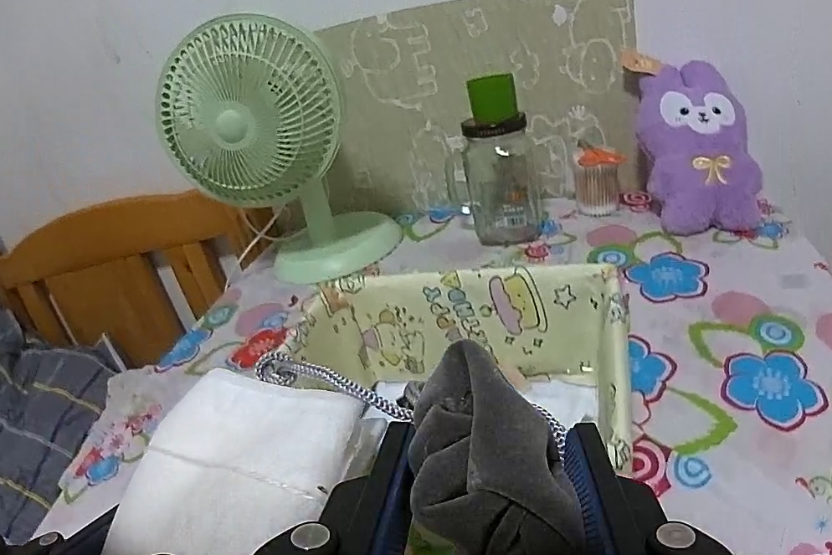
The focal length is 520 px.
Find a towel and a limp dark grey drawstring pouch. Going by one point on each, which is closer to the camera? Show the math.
Towel: pixel (245, 460), depth ≈ 11.5 cm
Limp dark grey drawstring pouch: pixel (492, 487), depth ≈ 9.2 cm
Depths: 9.2 < 11.5
Closer to the camera: limp dark grey drawstring pouch
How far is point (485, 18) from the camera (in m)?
0.578
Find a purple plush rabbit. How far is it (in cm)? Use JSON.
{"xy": [706, 181], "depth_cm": 51.4}
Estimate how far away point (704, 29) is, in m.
0.549
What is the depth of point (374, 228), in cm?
64.2
